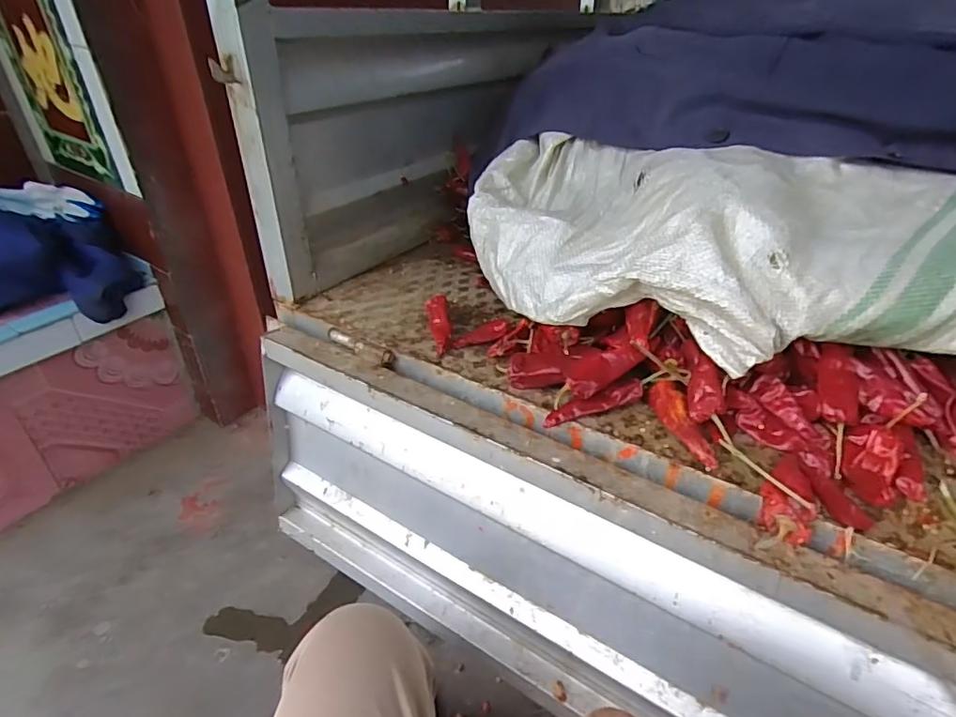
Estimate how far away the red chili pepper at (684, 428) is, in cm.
45.3
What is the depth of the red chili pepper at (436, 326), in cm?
57.1
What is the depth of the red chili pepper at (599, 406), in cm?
47.2
